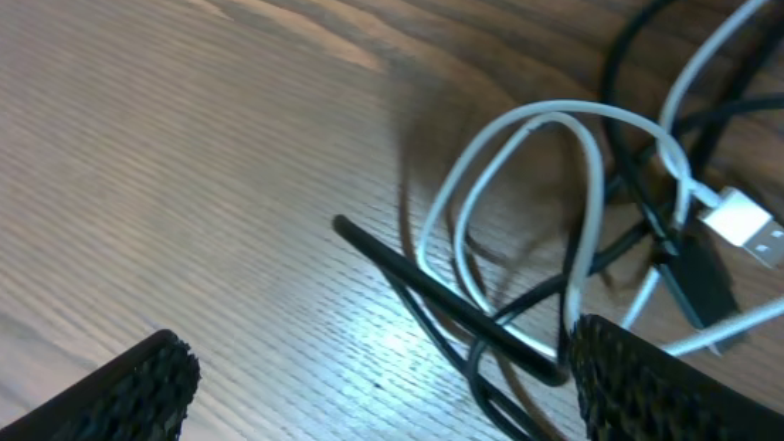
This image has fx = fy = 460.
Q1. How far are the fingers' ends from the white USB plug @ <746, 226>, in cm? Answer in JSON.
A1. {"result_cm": 13.2}

